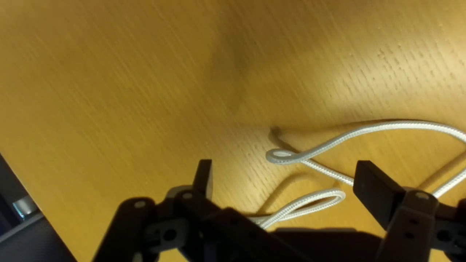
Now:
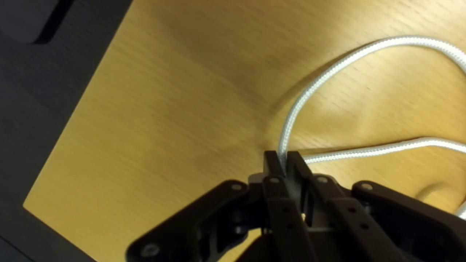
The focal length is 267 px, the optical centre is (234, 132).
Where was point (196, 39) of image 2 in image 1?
out of view
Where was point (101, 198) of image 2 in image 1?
[5, 67]
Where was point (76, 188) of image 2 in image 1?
out of view
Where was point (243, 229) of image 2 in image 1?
on the gripper
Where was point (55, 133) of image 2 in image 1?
out of view
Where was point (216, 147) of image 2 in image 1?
[125, 62]
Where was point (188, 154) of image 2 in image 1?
[99, 57]
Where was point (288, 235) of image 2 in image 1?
on the gripper
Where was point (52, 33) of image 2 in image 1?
out of view
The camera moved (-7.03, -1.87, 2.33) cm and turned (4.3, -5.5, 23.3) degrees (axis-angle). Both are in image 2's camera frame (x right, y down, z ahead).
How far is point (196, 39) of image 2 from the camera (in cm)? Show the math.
In image 1: out of view, so can't triangulate
Estimated depth ≈ 19.9 cm
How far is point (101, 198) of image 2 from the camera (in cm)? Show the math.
In image 1: (5, 67)
Lens distortion: small
Corrected for the turn = (5, 67) rotated by (-4.3, 5.5, -23.3) degrees = (44, 174)
Disparity in x = 44 - 101 = -57 px
Pixels from centre = 44 - 234 = -190 px
Depth = (focal length · move right - pixels from centre · move ahead) / disparity = (267 · (-7.03) - (-190) · 2.33) / (-57) = (-1877.01 - (-442.7)) / (-57) = -1434.31 / (-57) = 25.2 cm
